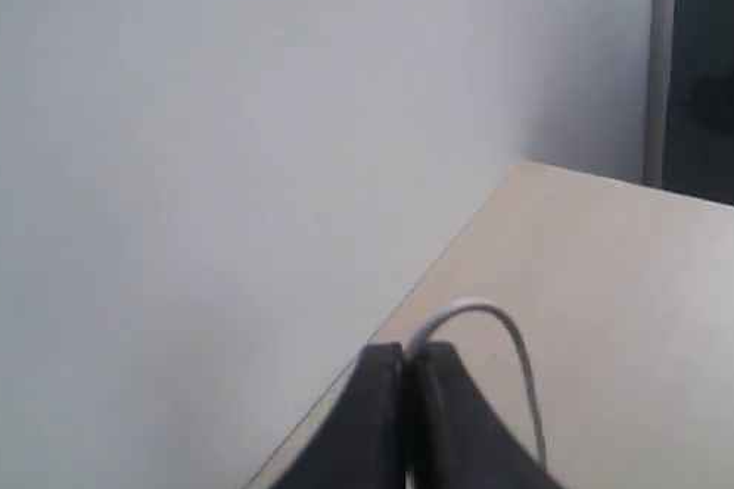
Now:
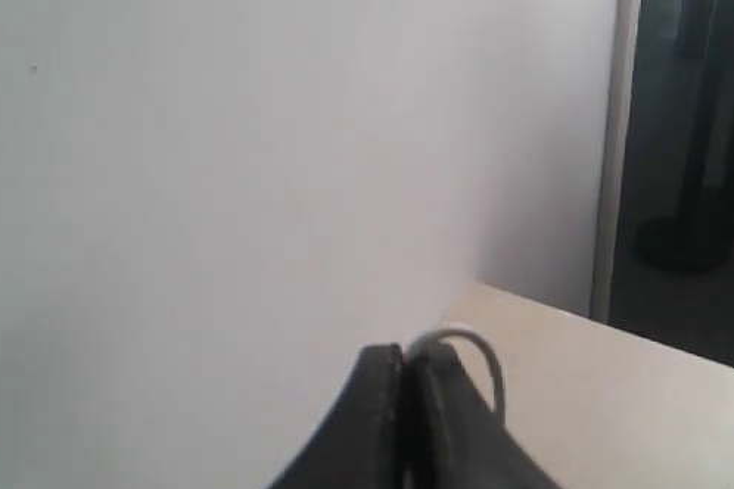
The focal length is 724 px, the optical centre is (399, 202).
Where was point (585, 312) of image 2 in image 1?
[638, 175]
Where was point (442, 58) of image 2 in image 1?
out of view
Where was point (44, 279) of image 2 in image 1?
[95, 188]
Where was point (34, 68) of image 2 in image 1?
out of view
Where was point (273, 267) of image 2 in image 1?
[315, 159]
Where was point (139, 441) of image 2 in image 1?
[208, 332]
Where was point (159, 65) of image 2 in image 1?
out of view
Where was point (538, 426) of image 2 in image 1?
[592, 292]
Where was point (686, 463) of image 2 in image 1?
out of view
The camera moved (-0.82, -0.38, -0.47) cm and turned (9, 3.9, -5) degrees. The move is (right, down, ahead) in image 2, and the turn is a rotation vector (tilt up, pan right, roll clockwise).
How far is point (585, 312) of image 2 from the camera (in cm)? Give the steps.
Match in image 1: (638, 175)
Lens distortion: small
With the camera's turn undone = (638, 175) rotated by (-9, -3.9, 5) degrees = (583, 307)
Parallax in y = 307 − 312 = -5 px, too small to triangulate
Estimated depth ≈ 173.5 cm
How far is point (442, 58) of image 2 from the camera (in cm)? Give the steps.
Match in image 1: out of view, so can't triangulate
Estimated depth ≈ 89.2 cm
